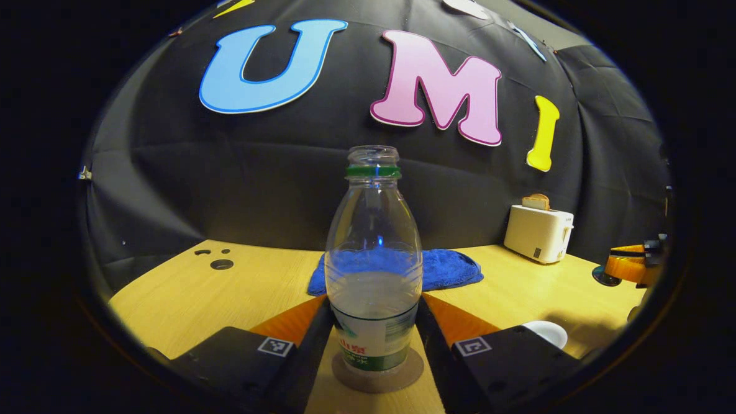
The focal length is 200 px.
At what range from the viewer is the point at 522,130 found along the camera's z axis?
1.325ft

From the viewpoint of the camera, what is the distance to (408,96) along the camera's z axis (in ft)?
1.148

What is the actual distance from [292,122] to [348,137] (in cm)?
11.7

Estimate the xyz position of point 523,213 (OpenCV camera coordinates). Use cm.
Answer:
(42.7, 2.2, 42.4)

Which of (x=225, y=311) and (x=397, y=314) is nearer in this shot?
(x=397, y=314)

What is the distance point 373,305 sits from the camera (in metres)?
0.087

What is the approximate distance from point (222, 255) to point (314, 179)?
0.287m

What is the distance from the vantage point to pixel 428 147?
1.289 feet

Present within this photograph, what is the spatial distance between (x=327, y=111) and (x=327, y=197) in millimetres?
197

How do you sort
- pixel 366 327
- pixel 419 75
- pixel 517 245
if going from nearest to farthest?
pixel 366 327 → pixel 419 75 → pixel 517 245

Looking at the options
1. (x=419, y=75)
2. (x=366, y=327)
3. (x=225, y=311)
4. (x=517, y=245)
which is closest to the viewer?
(x=366, y=327)

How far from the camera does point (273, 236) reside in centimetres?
40.4

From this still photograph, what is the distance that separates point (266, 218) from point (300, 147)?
0.184 m

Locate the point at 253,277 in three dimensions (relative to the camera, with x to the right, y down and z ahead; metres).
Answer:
(-0.205, 0.143, 0.293)

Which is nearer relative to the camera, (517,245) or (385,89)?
(385,89)

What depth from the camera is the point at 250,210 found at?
377mm

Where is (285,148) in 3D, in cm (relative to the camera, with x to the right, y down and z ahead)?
(-16.2, -13.0, 35.2)

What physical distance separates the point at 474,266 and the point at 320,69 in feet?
1.816

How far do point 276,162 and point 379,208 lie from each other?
0.338 metres

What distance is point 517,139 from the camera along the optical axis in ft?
1.335

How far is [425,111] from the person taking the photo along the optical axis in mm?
363

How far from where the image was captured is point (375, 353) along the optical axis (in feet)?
0.296
